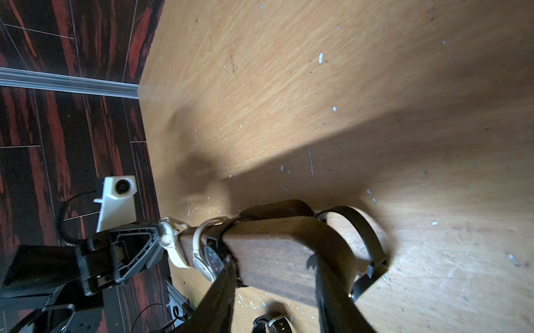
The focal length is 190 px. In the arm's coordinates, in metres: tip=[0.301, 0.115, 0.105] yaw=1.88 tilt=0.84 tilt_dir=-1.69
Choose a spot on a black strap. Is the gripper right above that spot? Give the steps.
Black strap: at (377, 268)
Spot straight below the gripper: (292, 256)
Gap right in the picture ≈ 0.027 m
Gap up in the picture ≈ -0.023 m
Picture right, in the arm's axes = (cos(yaw), sin(yaw)) = (cos(1.88), sin(1.88)) = (-0.304, 0.953)
Picture up, in the arm's axes = (-sin(yaw), cos(yaw)) = (-0.953, -0.304)
Move = gap right × picture right + gap up × picture up = 0.027 × (-0.304, 0.953) + (-0.023) × (-0.953, -0.304) = (0.014, 0.033) m
Target = tip + move = (0.301, 0.115) + (0.014, 0.033) = (0.315, 0.148) m
Length of the move = √(0.014² + 0.033²) = 0.036 m
Lined up (within 0.02 m)? 0.036 ≥ 0.02, so no
